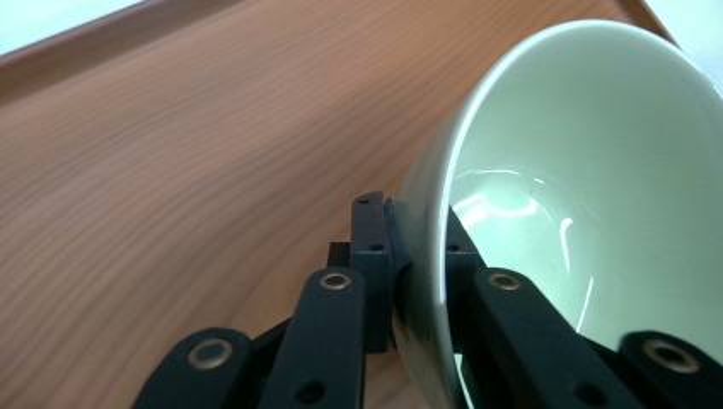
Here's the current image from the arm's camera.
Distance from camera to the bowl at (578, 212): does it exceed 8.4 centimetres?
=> Yep
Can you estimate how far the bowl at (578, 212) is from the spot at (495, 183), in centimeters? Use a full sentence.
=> Taking depth into account, the spot at (495, 183) and the bowl at (578, 212) are 4.1 centimetres apart.
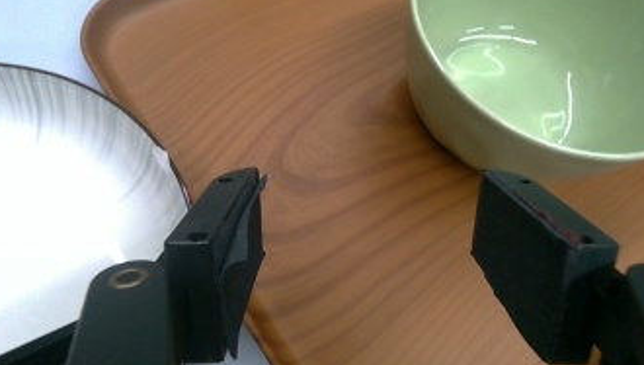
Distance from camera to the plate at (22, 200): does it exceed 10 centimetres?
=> Yep
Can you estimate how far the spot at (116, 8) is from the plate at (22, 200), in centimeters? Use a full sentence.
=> Taking depth into account, the plate at (22, 200) and the spot at (116, 8) are 10.2 centimetres apart.
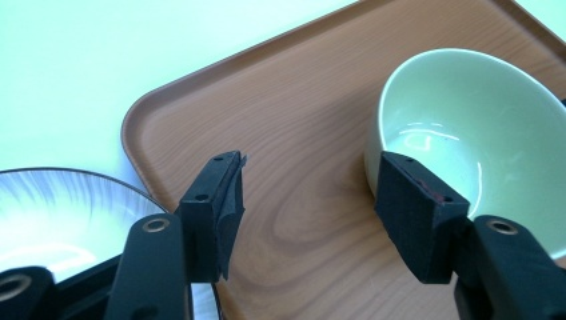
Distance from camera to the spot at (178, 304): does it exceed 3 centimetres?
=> Yep
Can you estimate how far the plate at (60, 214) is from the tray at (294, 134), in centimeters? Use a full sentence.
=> Taking depth into account, the tray at (294, 134) and the plate at (60, 214) are 14.6 centimetres apart.
